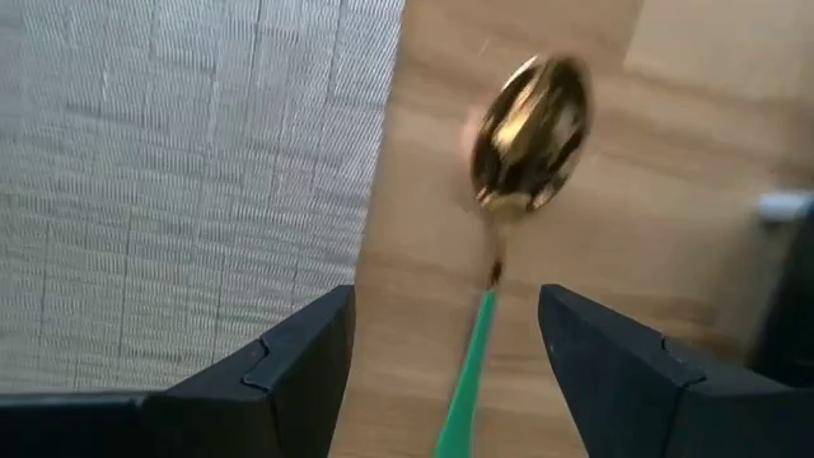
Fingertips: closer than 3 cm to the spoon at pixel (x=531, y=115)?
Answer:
No
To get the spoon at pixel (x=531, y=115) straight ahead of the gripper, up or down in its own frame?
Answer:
Up
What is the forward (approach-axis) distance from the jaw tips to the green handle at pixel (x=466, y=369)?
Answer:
Approximately 2.5 cm
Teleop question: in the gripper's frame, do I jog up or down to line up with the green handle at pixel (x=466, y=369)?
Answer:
Down
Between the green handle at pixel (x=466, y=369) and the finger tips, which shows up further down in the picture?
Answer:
The green handle at pixel (x=466, y=369)
